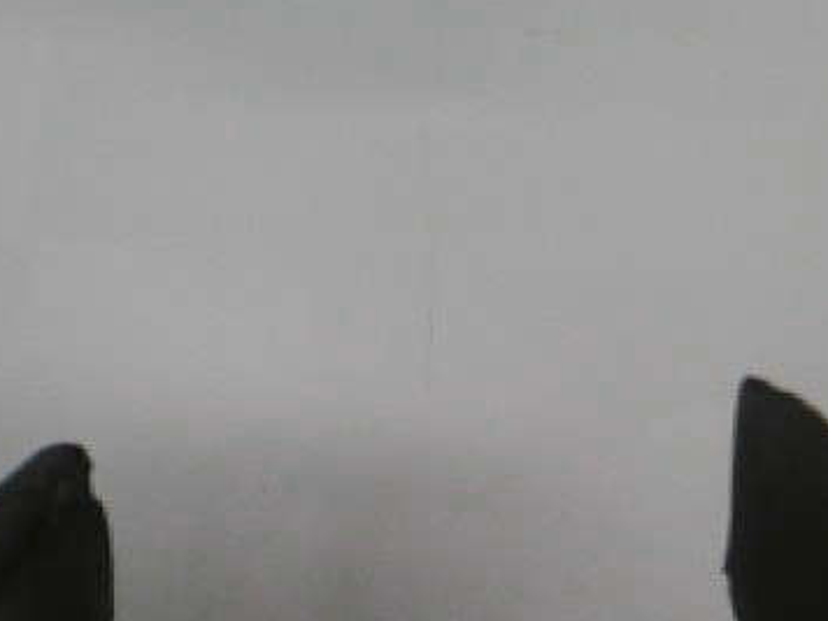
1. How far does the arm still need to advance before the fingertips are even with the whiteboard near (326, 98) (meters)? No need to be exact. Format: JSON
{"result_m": 0.20}
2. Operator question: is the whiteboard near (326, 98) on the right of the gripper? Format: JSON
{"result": false}
